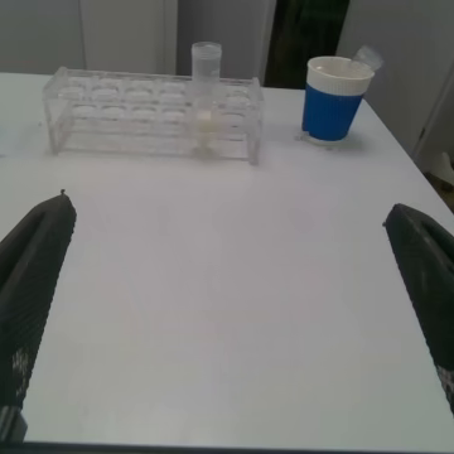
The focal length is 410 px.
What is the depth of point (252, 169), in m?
0.47
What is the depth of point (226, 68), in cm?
123.9
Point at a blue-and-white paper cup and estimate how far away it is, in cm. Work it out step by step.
Location: (341, 76)
Edges: (333, 140), (342, 59)
Apparent size = √((342 − 333)² + (140 − 59)²) = 81 px
Real size ≈ 10.0 cm
Distance = focal length × real size ÷ apparent size = 410 × 10.0 ÷ 81 = 50.6 cm
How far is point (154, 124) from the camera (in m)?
0.46
